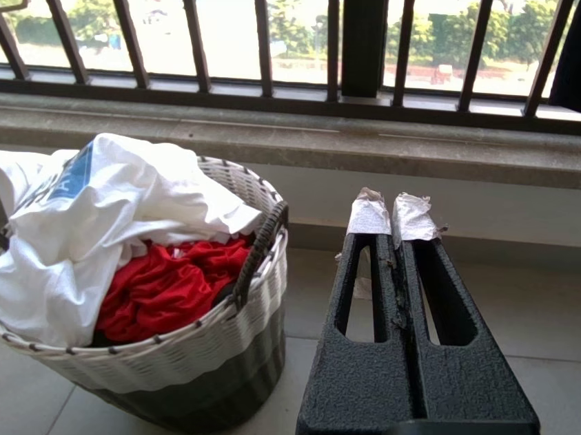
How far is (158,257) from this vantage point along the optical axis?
532 mm

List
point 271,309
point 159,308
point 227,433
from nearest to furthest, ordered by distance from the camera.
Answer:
1. point 159,308
2. point 271,309
3. point 227,433

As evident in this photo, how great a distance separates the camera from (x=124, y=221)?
0.54m

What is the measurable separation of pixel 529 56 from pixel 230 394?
0.77 metres

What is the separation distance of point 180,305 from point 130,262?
0.278 ft

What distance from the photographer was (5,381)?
85.2 cm

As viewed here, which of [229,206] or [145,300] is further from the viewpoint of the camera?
[229,206]

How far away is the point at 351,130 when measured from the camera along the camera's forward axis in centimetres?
88.8

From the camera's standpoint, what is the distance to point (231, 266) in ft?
1.88

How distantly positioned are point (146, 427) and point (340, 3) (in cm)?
78.8

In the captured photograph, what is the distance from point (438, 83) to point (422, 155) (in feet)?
0.54

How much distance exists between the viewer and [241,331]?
560 mm

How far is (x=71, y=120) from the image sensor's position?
0.98 m

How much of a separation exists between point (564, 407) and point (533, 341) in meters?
0.13

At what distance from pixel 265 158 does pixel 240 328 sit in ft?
1.35

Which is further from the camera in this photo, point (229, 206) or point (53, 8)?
point (53, 8)

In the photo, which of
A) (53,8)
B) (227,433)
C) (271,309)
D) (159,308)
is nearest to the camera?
(159,308)

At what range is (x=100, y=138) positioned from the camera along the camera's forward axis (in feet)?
1.96

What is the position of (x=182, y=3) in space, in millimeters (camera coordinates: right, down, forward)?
(-192, -387, 853)

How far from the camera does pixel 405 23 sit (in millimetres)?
755

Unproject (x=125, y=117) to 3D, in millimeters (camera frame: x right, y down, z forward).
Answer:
(-330, -204, 975)

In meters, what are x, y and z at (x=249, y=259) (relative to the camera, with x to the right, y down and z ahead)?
(-0.042, 0.044, 0.496)
